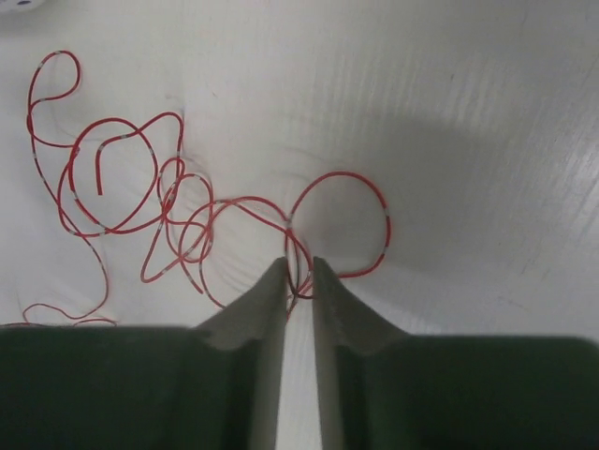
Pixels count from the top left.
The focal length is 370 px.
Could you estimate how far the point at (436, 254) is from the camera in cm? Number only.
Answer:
13.3
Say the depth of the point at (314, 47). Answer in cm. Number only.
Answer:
13.3
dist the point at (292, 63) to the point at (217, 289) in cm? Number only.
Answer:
12.1
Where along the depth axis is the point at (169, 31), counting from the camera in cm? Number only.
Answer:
16.4
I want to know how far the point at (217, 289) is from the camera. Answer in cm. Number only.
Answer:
19.9
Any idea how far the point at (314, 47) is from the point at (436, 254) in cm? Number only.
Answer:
8.8
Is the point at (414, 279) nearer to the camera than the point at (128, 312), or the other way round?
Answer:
point at (414, 279)
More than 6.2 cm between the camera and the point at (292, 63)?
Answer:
yes
